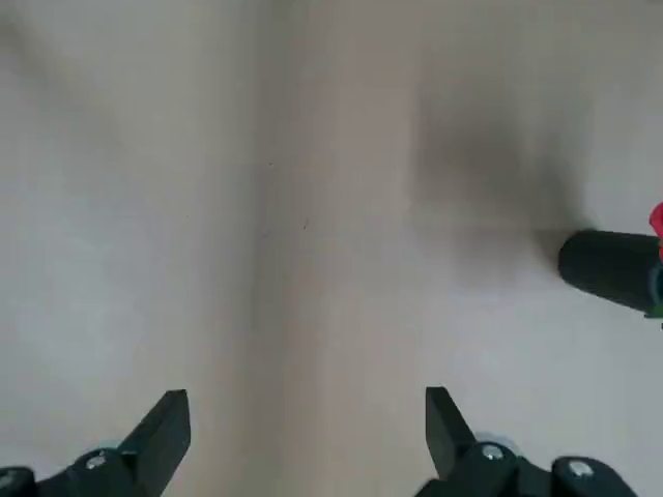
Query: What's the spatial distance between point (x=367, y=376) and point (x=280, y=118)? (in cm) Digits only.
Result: 43.4
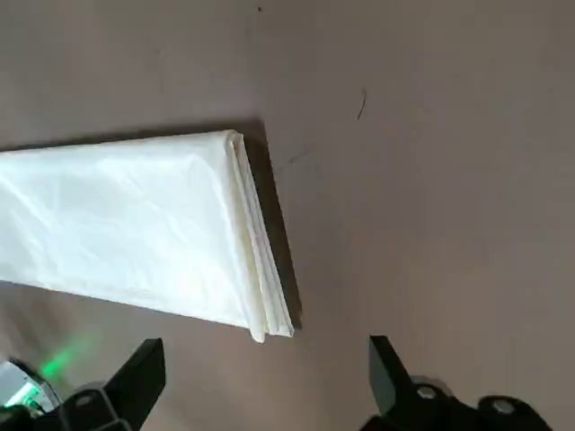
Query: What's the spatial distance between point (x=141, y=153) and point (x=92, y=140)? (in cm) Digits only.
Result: 9.0
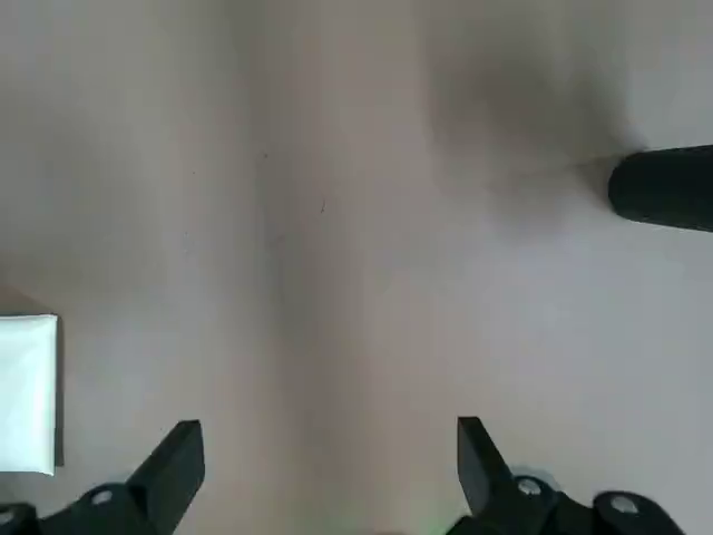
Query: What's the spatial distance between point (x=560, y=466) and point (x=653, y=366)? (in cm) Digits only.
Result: 21.6
